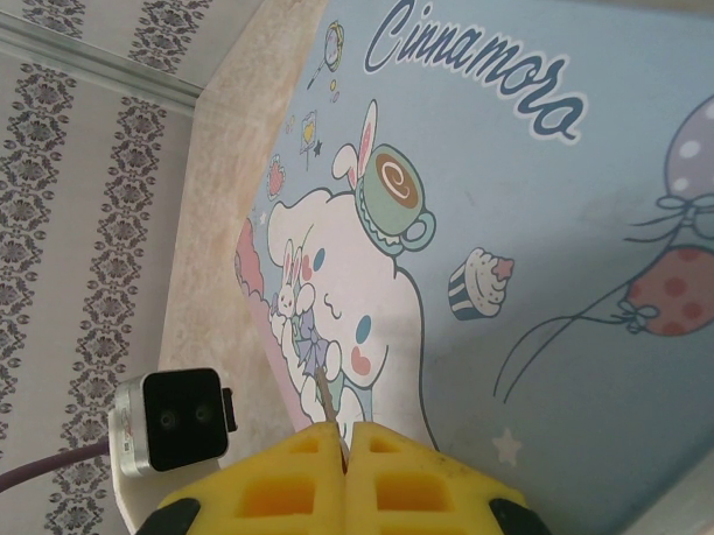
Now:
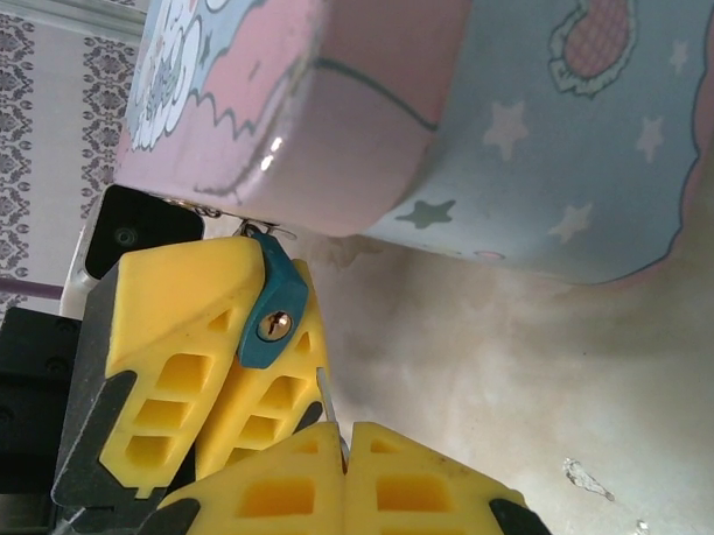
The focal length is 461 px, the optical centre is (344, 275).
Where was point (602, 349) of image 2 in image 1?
out of view
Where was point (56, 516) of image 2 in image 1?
out of view
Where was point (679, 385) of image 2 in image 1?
out of view
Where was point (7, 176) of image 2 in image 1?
[25, 224]
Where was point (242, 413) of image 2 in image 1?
out of view
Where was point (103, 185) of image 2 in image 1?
[116, 240]
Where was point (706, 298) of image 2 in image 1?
out of view
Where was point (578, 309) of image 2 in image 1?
out of view
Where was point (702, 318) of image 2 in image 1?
out of view
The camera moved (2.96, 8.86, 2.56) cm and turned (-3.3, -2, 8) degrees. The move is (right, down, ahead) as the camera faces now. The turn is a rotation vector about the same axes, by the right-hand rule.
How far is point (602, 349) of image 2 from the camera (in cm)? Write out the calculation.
Same point in image 1: out of view, so can't triangulate
Depth by eye ≈ 10.7 cm
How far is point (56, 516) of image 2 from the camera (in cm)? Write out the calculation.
Same point in image 1: out of view, so can't triangulate
Depth by eye ≈ 11.2 cm
